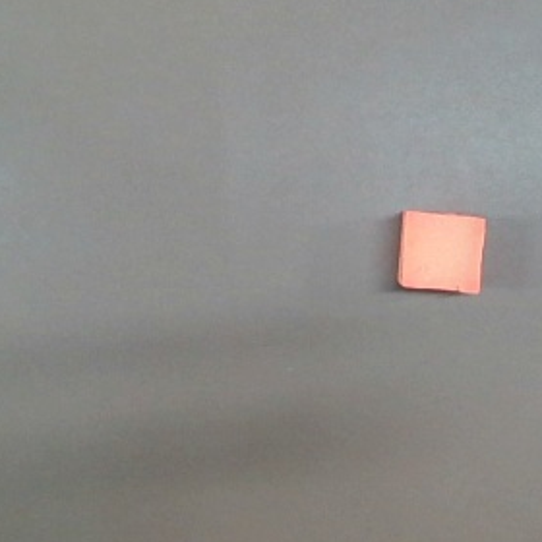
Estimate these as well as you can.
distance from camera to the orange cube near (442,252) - 59.1 cm
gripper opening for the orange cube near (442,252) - 7.0 cm
